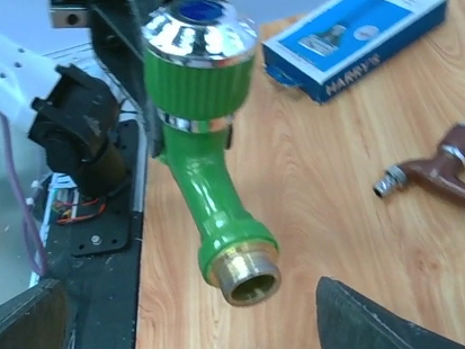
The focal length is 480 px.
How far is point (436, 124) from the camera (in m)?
0.503
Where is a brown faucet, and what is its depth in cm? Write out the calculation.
Location: (434, 171)
Endpoints: (442, 197), (459, 124)
Size in the image = √((459 - 442)² + (197 - 124)²) = 75 px
True size ≈ 7.2 cm
Depth = focal length · true size / size in the image = 480 · 7.2 / 75 = 46.1 cm
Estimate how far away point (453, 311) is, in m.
0.398
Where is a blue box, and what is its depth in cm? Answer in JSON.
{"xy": [334, 46], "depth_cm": 56.7}
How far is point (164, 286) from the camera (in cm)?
49.2
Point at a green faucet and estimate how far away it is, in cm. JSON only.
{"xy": [202, 38], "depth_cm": 14.5}
